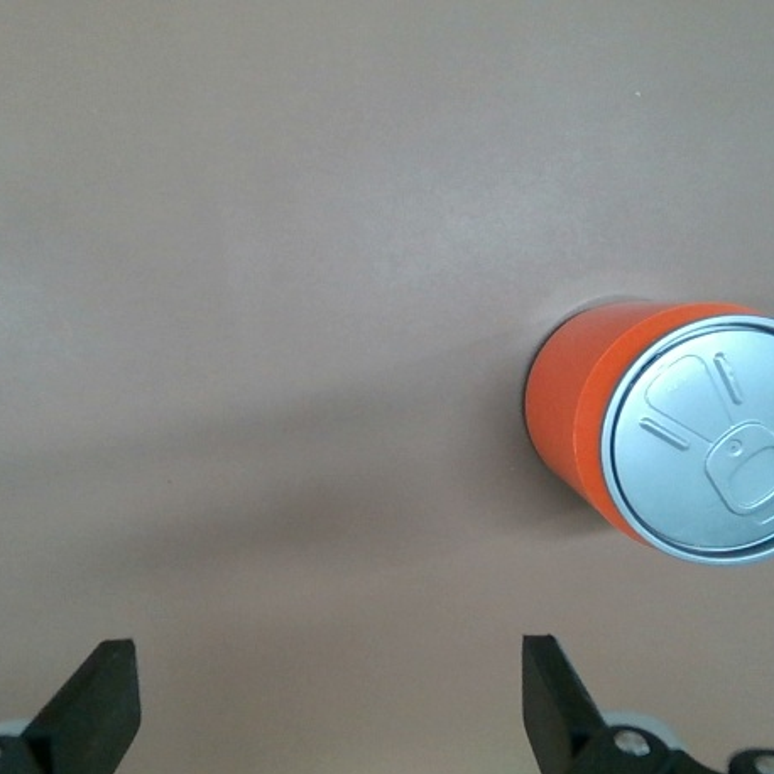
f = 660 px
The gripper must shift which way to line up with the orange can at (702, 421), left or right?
right
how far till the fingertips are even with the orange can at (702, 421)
10.2 inches
